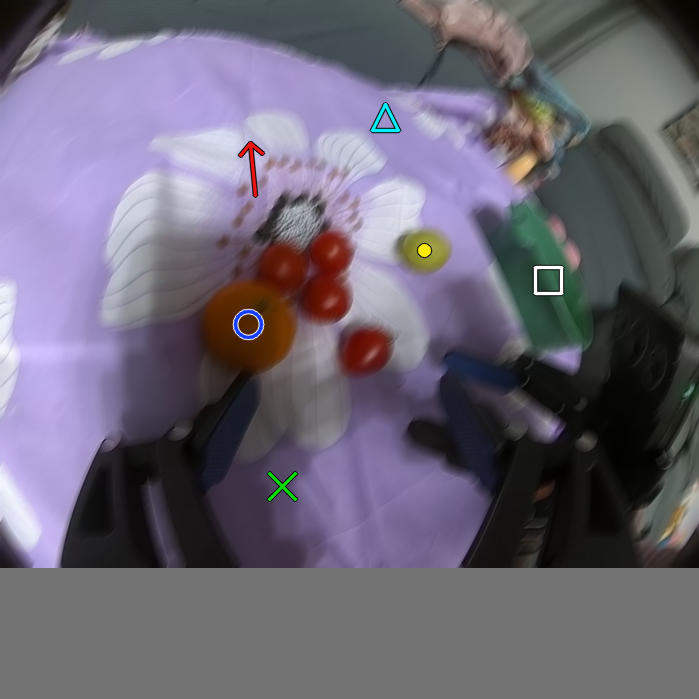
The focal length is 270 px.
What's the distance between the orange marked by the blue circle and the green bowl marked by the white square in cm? 25.1 centimeters
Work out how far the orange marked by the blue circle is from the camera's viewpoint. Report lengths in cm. 10.3 centimeters
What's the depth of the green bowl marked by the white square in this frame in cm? 20.8 centimeters
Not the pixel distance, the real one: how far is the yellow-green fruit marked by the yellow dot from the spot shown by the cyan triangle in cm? 24.9 centimeters
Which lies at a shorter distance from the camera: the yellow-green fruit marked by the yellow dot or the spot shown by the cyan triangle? The yellow-green fruit marked by the yellow dot
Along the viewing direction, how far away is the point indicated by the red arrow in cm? 14.9 centimeters
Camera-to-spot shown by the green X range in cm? 9.9 centimeters
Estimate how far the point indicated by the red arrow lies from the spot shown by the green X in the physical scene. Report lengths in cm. 19.2 centimeters
